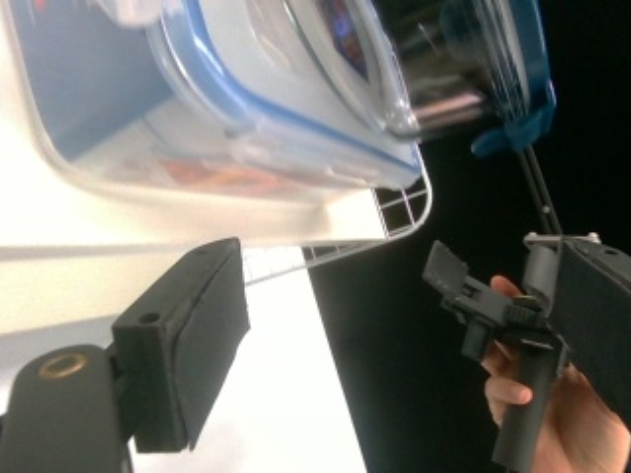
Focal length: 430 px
[request] Which is farther from the spot the photo was taken from, the box at (213, 109) or the spot at pixel (223, 430)? Format: JSON
[reply] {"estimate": "spot at pixel (223, 430)"}
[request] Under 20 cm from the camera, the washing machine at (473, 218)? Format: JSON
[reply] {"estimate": null}
[request] Distance of the spot at pixel (490, 176) relative to the spot at pixel (379, 336) (centimetres)? Roughly is fine. Format: JSON
[reply] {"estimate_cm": 54}
